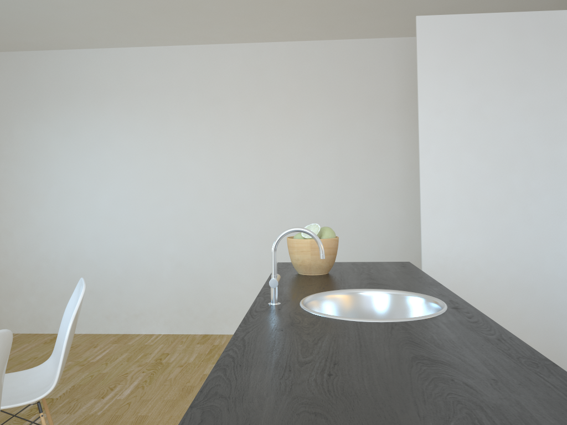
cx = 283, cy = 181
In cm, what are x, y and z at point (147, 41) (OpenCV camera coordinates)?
(-125, -129, 450)

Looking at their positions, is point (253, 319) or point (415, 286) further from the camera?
point (415, 286)

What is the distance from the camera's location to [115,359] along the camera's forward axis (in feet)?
12.6

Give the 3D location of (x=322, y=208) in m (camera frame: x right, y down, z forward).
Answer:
(0.36, 0.25, 4.49)

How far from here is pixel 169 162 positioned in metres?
4.60

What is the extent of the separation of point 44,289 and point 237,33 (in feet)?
9.83

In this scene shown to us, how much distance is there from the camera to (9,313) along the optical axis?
4.66 meters

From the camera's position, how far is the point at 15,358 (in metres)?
3.90

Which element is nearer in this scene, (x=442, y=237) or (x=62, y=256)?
(x=442, y=237)

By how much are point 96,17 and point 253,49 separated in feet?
4.57

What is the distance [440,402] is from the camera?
71 centimetres

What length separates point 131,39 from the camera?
4.44 metres

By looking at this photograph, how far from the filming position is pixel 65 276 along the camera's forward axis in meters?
4.63

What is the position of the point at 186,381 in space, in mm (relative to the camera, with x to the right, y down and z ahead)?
(-664, 1371, 3368)

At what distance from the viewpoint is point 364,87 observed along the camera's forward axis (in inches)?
177

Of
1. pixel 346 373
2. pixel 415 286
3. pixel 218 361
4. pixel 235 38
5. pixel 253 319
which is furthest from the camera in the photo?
pixel 235 38

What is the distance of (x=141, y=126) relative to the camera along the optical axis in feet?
15.2

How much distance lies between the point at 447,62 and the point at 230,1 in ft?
5.32

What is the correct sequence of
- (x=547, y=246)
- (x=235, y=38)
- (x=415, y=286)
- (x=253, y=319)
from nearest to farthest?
(x=253, y=319)
(x=415, y=286)
(x=547, y=246)
(x=235, y=38)

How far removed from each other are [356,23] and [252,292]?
8.35ft

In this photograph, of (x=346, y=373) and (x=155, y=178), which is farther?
(x=155, y=178)

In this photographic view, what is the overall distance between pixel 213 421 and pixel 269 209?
3.86m

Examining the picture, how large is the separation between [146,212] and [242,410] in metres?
4.10
